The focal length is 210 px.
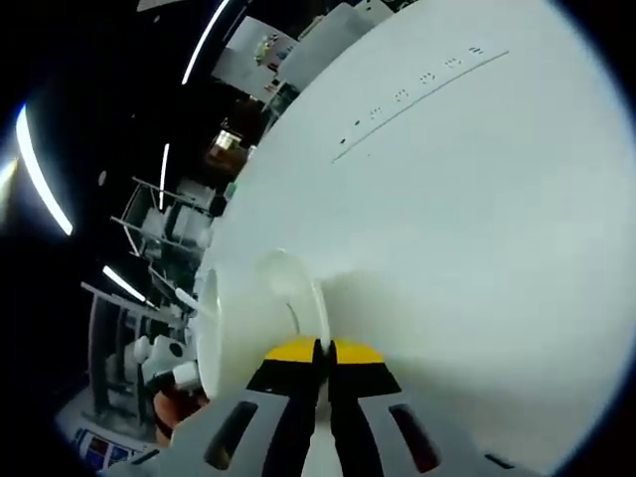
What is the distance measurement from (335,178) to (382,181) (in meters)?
0.08

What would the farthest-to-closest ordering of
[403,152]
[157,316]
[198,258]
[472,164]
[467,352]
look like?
[198,258] → [157,316] → [403,152] → [472,164] → [467,352]

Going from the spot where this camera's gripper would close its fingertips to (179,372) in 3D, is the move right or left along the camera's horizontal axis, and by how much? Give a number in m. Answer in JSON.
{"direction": "left", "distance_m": 0.149}

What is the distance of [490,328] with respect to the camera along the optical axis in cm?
8.2

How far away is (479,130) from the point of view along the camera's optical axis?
0.12 meters

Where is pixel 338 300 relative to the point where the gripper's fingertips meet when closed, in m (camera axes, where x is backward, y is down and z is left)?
(-0.059, 0.000, -0.003)

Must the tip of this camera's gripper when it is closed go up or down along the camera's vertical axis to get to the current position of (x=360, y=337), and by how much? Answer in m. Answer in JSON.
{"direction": "down", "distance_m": 0.022}

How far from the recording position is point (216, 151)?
4.42 metres

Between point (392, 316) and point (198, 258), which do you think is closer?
point (392, 316)

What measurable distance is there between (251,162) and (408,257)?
930 millimetres

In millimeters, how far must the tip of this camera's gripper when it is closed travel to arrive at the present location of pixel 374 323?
35

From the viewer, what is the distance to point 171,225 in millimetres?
2061

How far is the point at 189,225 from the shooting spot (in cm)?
219.1

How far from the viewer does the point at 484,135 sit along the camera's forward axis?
113 millimetres

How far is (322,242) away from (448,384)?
188 mm

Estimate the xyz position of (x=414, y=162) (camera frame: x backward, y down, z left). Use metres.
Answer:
(-0.166, -0.069, -0.082)

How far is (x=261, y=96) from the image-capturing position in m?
4.29

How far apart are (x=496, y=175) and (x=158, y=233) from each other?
2846 mm

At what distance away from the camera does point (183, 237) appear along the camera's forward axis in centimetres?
209.5

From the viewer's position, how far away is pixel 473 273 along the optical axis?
0.336 feet

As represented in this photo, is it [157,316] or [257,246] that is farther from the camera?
[157,316]

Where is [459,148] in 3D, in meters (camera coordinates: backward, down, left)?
(-0.131, -0.074, -0.110)

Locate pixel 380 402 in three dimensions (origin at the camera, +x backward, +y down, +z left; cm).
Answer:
(-5.7, 5.9, -2.1)

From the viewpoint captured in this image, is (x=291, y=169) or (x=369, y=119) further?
(x=291, y=169)

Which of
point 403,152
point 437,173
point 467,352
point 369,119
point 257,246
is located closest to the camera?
point 467,352

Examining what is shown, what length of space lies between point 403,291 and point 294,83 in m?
0.97
